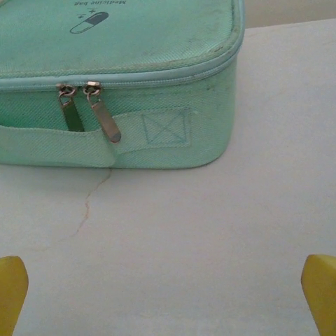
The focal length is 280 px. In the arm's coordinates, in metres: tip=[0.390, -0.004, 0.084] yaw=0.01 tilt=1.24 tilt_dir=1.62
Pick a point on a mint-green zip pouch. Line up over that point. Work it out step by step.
Mint-green zip pouch: pixel (88, 84)
Where the gripper would land: (179, 328)
Gap right in the image ≈ -0.042 m
Gap up in the image ≈ 0.108 m
Image right, in the arm's axes = (cos(yaw), sin(yaw)) = (cos(0.01), sin(0.01)) = (1.000, 0.010)
Image up, in the arm's axes = (-sin(yaw), cos(yaw)) = (-0.010, 1.000)
Move = gap right × image right + gap up × image up = -0.042 × (1.000, 0.010) + 0.108 × (-0.010, 1.000) = (-0.043, 0.108) m
New position = tip + move = (0.390, -0.004) + (-0.043, 0.108) = (0.347, 0.104) m
Distance to move = √((-0.043)² + 0.108²) = 0.116 m
Already lined up (within 0.02 m)? 0.116 ≥ 0.02, so no
